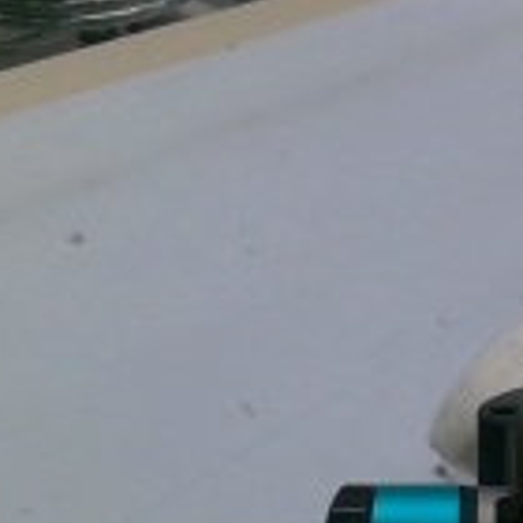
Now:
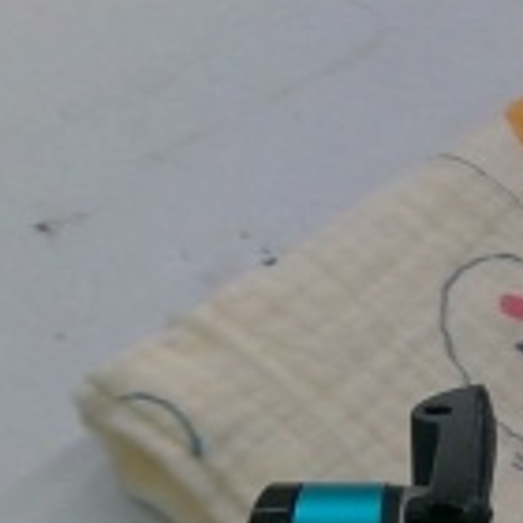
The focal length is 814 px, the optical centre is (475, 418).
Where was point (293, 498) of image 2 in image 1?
on the gripper
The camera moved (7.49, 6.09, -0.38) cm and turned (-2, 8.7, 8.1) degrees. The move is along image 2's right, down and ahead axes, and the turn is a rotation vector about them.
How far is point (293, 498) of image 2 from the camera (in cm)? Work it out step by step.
In image 1: it moves with the camera, so can't triangulate
Depth by eye ≈ 8.2 cm
